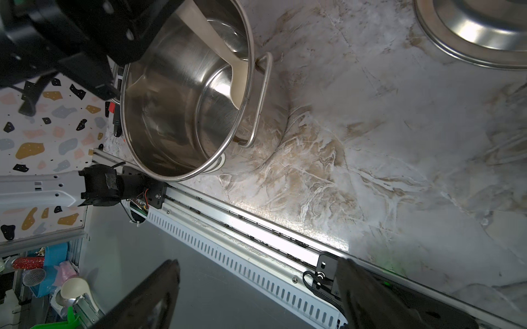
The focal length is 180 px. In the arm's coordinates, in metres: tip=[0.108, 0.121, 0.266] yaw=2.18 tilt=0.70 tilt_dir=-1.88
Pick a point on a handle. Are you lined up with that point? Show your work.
Handle: at (246, 144)
Spot straight below the gripper: (326, 205)
Offset right in the picture ≈ -0.064 m
Offset up in the picture ≈ 0.078 m
Picture right, in the arm's axes = (cos(yaw), sin(yaw)) = (cos(2.18), sin(2.18)) = (-0.572, 0.820)
Picture up, in the arm's axes = (-sin(yaw), cos(yaw)) = (-0.820, -0.572)
Move = offset right * picture right + offset up * picture up = -0.064 * (-0.572, 0.820) + 0.078 * (-0.820, -0.572) = (-0.027, -0.097) m
Target = tip + move = (0.108, 0.121) + (-0.027, -0.097) = (0.081, 0.024) m
Length of the move = sqrt((-0.027)^2 + (-0.097)^2) = 0.101 m
Lined up (within 0.02 m)? 0.101 >= 0.02, so no
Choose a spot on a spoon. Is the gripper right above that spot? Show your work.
Spoon: at (189, 13)
Spot straight below the gripper: (326, 205)
Offset right in the picture ≈ -0.078 m
Offset up in the picture ≈ 0.174 m
Picture right, in the arm's axes = (cos(yaw), sin(yaw)) = (cos(2.18), sin(2.18)) = (-0.572, 0.820)
Picture up, in the arm's axes = (-sin(yaw), cos(yaw)) = (-0.820, -0.572)
Move = offset right * picture right + offset up * picture up = -0.078 * (-0.572, 0.820) + 0.174 * (-0.820, -0.572) = (-0.098, -0.163) m
Target = tip + move = (0.108, 0.121) + (-0.098, -0.163) = (0.010, -0.042) m
Length of the move = sqrt((-0.098)^2 + (-0.163)^2) = 0.190 m
Lined up (within 0.02 m)? 0.190 >= 0.02, so no
